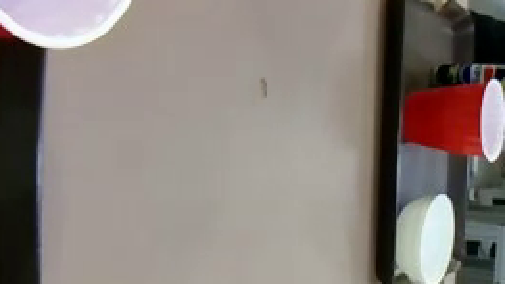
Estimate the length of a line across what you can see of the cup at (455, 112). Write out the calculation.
Physical size ≈ 7.7 cm
Opposite edges: (455, 87), (455, 152)
Size in pixels = 152 − 87 = 65 px
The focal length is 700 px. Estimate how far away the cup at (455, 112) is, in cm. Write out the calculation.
Depth = focal length × physical size ÷ size in pixels = 700 × 7.7 ÷ 65 = 82.9 cm
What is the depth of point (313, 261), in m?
0.675
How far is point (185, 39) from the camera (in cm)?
47.4
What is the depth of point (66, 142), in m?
0.384
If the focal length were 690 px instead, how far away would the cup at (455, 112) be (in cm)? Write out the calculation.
Depth = focal length × physical size ÷ size in pixels = 690 × 7.7 ÷ 65 = 81.7 cm
